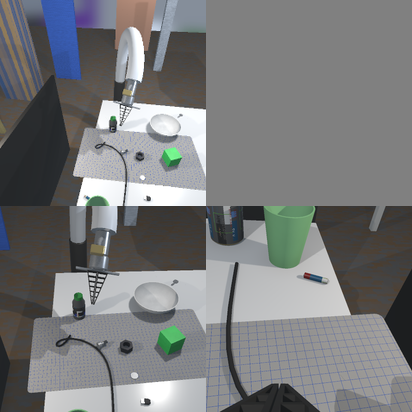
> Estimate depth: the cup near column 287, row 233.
~40.9 centimetres
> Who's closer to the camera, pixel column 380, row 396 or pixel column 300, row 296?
pixel column 380, row 396
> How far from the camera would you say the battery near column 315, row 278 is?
~45.2 centimetres
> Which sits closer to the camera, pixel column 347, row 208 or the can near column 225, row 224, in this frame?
the can near column 225, row 224
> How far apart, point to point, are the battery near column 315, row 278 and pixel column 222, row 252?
~18.9 centimetres
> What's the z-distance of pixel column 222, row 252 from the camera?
~47.9 centimetres
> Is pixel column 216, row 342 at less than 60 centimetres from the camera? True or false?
true
